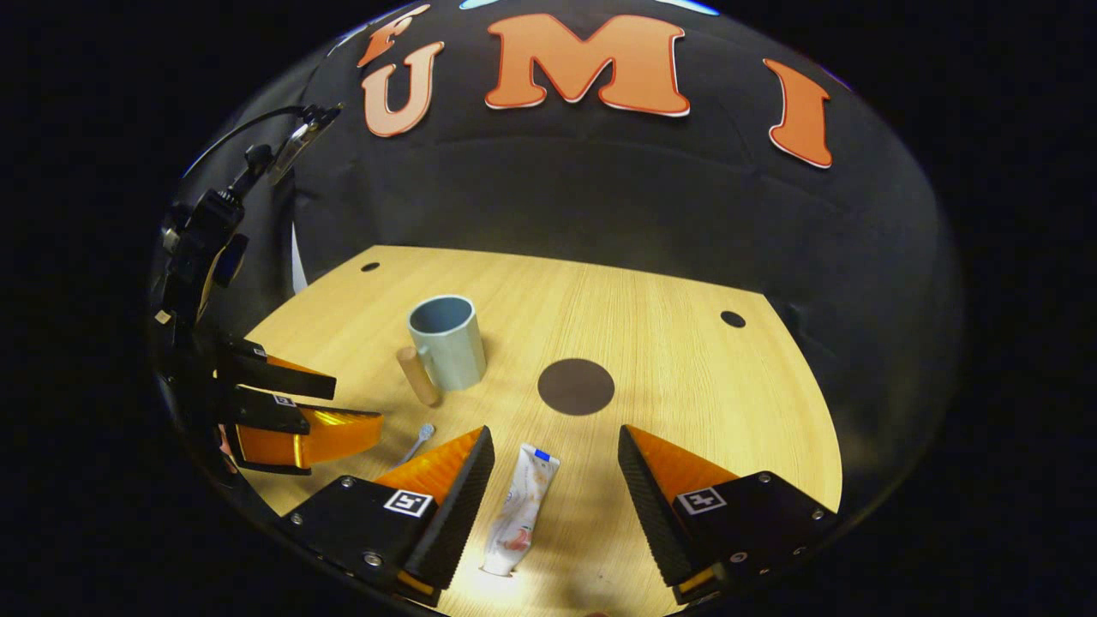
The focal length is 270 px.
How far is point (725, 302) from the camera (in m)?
0.393
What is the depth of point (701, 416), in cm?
21.9
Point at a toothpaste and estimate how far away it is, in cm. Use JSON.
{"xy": [535, 470], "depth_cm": 18.0}
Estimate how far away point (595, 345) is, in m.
0.309
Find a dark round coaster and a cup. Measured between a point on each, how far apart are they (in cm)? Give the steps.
Dark round coaster: pixel (577, 382), depth ≈ 26.3 cm
Cup: pixel (432, 326), depth ≈ 25.0 cm
Difference in the image plane ≈ 15.6 cm
Depth difference = 26.3 − 25.0 = 1.3 cm
Total distance = √(difference in the image plane² + depth difference²) = √(15.6² + 1.3²) = 15.7 cm
